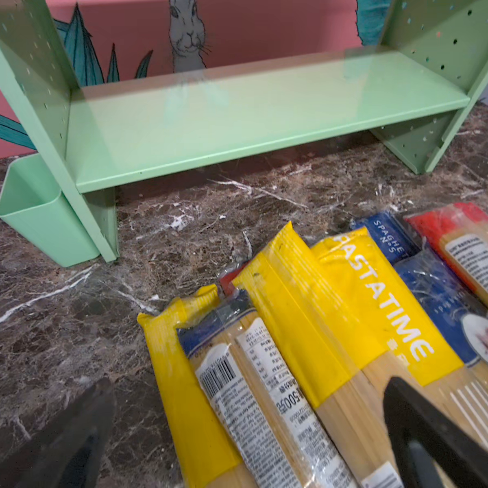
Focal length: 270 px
**Question:** Is the gripper more to the left than the yellow pack at (x=364, y=278) is?
**Answer:** yep

**Question:** The blue pack at (x=386, y=231) - right of the hand or not?
**Answer:** yep

